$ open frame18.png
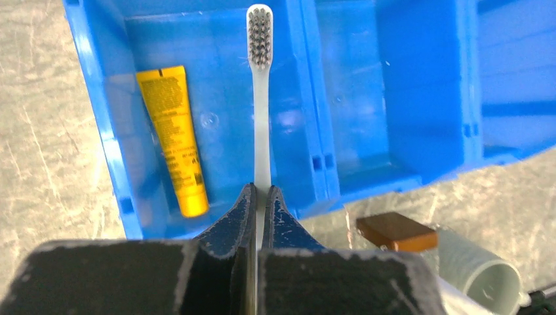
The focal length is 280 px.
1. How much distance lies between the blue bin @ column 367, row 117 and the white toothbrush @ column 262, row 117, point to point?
259 mm.
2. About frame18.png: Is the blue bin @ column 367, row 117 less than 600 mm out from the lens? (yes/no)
Yes.
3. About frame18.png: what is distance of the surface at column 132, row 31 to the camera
276 mm.
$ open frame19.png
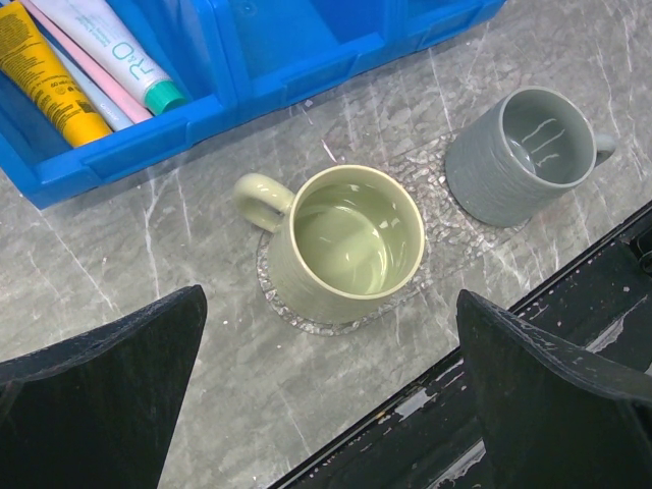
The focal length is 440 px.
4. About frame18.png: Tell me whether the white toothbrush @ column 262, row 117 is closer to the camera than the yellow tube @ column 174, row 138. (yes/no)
Yes.
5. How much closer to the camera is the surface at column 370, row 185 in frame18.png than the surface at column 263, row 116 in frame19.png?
76 mm.
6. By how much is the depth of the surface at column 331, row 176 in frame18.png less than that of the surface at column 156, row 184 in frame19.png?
125 mm.
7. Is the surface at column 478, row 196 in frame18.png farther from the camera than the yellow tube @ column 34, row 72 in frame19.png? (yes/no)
Yes.
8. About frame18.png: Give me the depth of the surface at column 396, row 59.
326 mm.
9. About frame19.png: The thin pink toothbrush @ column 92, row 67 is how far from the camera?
355 mm.
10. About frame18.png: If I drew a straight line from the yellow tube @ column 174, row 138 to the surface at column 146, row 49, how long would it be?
95 mm.
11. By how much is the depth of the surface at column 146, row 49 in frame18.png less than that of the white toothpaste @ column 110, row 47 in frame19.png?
65 mm.
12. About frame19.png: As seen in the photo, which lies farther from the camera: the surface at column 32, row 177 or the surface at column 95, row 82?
The surface at column 95, row 82.
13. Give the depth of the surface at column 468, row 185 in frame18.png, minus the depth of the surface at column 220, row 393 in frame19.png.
92 mm.
